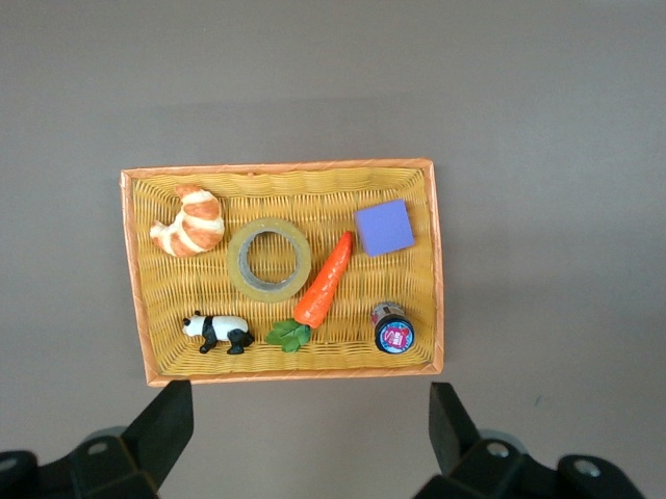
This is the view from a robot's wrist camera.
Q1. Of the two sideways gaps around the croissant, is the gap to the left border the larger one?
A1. no

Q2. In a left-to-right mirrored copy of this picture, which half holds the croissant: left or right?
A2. right

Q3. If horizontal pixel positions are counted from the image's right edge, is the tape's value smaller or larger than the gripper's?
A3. larger

